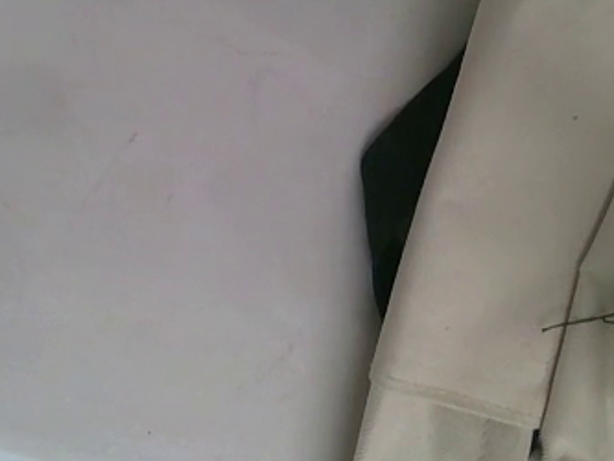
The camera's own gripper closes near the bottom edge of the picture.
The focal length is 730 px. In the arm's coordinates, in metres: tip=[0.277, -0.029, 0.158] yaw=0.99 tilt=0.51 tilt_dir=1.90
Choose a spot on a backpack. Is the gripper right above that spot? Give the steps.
Backpack: pixel (578, 163)
Where the gripper would land: (117, 258)
Error right in the image ≈ 0.132 m
Error up in the image ≈ 0.028 m
Image right, in the arm's axes = (cos(yaw), sin(yaw)) = (cos(0.99), sin(0.99)) = (0.549, 0.836)
Image up, in the arm's axes = (-sin(yaw), cos(yaw)) = (-0.836, 0.549)
Move = error right × image right + error up × image up = 0.132 × (0.549, 0.836) + 0.028 × (-0.836, 0.549) = (0.049, 0.126) m
Goal = tip + move = (0.277, -0.029) + (0.049, 0.126) = (0.326, 0.097) m
Length of the move = √(0.049² + 0.126²) = 0.135 m
Lined up (within 0.02 m)? 0.135 ≥ 0.02, so no
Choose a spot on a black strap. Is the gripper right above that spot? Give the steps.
Black strap: pixel (404, 181)
Where the gripper would land: (117, 258)
Error right in the image ≈ 0.099 m
Error up in the image ≈ 0.021 m
Image right, in the arm's axes = (cos(yaw), sin(yaw)) = (cos(0.99), sin(0.99)) = (0.549, 0.836)
Image up, in the arm's axes = (-sin(yaw), cos(yaw)) = (-0.836, 0.549)
Move = error right × image right + error up × image up = 0.099 × (0.549, 0.836) + 0.021 × (-0.836, 0.549) = (0.037, 0.094) m
Goal = tip + move = (0.277, -0.029) + (0.037, 0.094) = (0.314, 0.065) m
Length of the move = √(0.037² + 0.094²) = 0.101 m
Lined up (within 0.02 m)? 0.101 ≥ 0.02, so no
